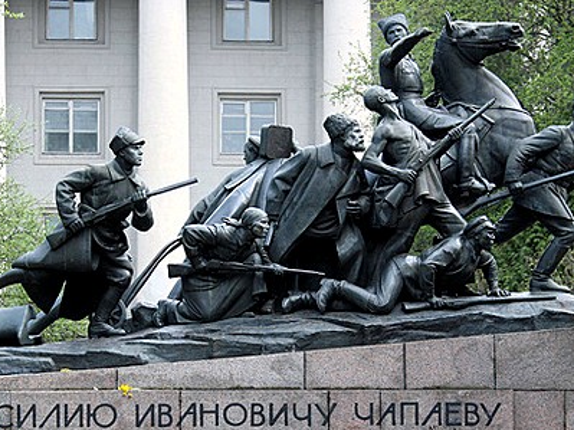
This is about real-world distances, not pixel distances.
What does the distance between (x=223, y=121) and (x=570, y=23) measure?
24304 millimetres

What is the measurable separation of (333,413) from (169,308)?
2.07 meters

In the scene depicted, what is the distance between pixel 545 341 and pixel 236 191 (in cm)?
351

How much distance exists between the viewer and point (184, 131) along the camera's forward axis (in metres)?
56.7

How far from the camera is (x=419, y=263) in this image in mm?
17454

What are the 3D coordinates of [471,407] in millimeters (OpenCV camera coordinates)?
(1730, 1811, 16850)

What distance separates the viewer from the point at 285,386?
16.6 metres

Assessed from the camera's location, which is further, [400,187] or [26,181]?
[26,181]

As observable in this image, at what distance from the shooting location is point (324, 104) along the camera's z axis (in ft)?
190

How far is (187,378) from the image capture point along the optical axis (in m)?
16.5

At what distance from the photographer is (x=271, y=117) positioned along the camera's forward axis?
60.0 metres

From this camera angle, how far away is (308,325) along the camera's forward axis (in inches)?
670

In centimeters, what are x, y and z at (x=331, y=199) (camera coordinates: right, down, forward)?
(44, -16, 1776)

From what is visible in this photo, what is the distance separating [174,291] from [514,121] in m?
3.96

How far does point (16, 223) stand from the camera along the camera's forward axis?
35.7m

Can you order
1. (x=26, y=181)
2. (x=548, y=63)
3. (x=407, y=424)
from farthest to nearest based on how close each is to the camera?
(x=26, y=181), (x=548, y=63), (x=407, y=424)

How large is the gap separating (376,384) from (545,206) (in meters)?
2.97

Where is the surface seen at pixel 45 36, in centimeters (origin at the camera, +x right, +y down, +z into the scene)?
(-791, -583, 5912)

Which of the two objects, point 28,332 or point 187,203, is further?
point 187,203

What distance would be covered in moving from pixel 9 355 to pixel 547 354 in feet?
16.6

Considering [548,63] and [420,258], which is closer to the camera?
[420,258]

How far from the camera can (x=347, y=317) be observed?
17179 millimetres

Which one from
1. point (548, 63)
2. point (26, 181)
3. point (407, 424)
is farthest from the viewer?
point (26, 181)
